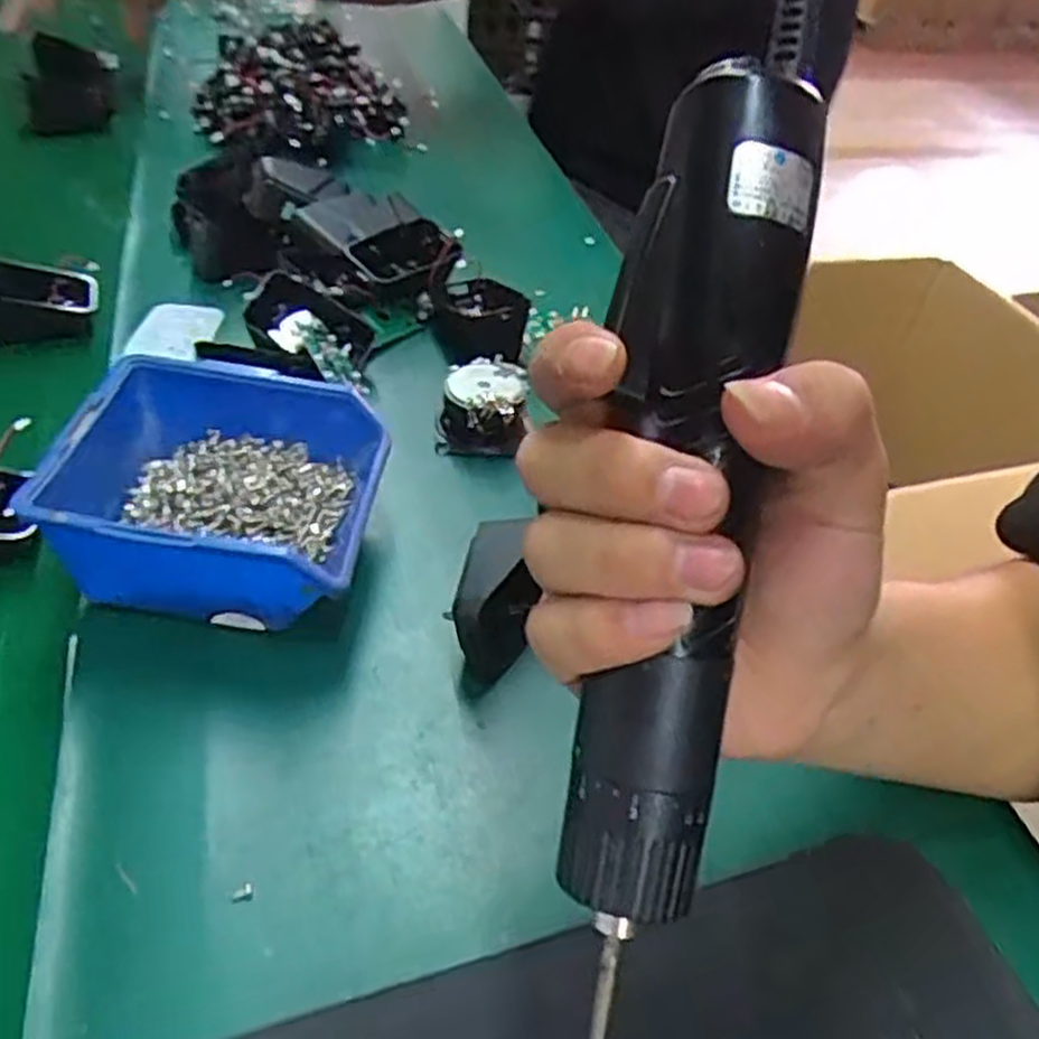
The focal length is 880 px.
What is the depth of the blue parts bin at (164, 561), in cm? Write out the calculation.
Opposite edges: (18, 490), (361, 545)
True size ~ 15.0 cm
Apparent size = sqrt((361 - 18)**2 + (545 - 490)**2) = 347 px
Depth = focal length * true size / apparent size = 880 * 15.0 / 347 = 38.0 cm
